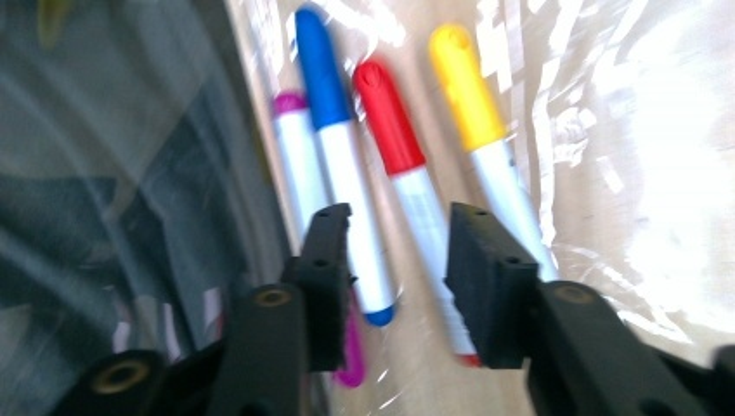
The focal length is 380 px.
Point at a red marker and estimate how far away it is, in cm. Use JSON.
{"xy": [408, 169], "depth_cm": 14.7}
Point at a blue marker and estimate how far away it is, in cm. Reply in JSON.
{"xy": [337, 156], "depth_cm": 15.0}
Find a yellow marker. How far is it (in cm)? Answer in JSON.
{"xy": [486, 130], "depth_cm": 13.9}
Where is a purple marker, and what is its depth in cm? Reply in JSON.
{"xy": [297, 165], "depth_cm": 15.5}
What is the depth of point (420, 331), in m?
0.18
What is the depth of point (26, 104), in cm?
18.5
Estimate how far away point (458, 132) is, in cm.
15.4
